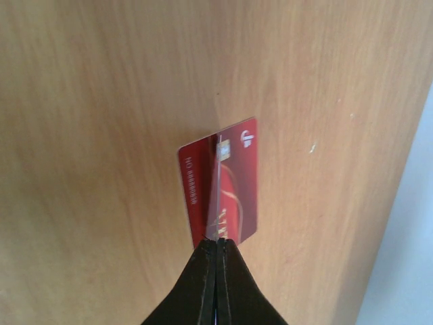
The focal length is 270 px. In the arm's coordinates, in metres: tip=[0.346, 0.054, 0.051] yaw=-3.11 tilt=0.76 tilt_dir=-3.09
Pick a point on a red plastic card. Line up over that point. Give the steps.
Red plastic card: pixel (219, 192)
Where the gripper would land: (156, 206)
Error right in the image ≈ 0.038 m
Error up in the image ≈ -0.007 m, ignoring height (the point only appears above the landing spot because of the viewpoint)
Image right, in the arm's axes = (cos(yaw), sin(yaw)) = (cos(-3.11), sin(-3.11)) = (-1.000, -0.032)
Image up, in the arm's axes = (-sin(yaw), cos(yaw)) = (0.032, -1.000)
Move = error right × image right + error up × image up = 0.038 × (-1.000, -0.032) + (-0.007) × (0.032, -1.000) = (-0.038, 0.006) m
Target = tip + move = (0.346, 0.054) + (-0.038, 0.006) = (0.308, 0.060) m
Length of the move = √((-0.038)² + 0.006²) = 0.038 m
Lined up already (within 0.02 m)? 0.038 ≥ 0.02, so no
